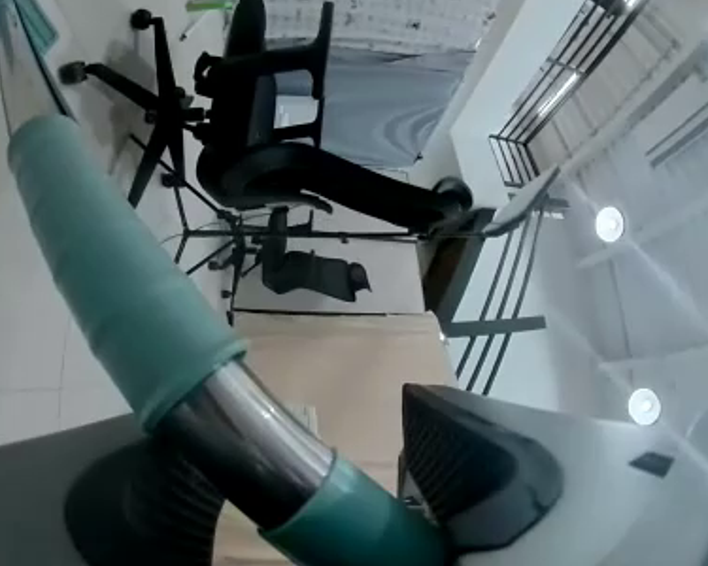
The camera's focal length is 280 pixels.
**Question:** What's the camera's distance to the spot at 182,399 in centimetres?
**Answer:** 7 centimeters

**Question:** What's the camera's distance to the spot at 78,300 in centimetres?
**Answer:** 7 centimeters

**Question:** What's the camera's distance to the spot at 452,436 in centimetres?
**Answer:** 9 centimeters

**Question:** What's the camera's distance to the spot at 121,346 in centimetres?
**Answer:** 7 centimeters

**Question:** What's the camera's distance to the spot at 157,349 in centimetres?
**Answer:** 7 centimeters

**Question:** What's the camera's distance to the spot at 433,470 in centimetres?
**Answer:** 9 centimeters

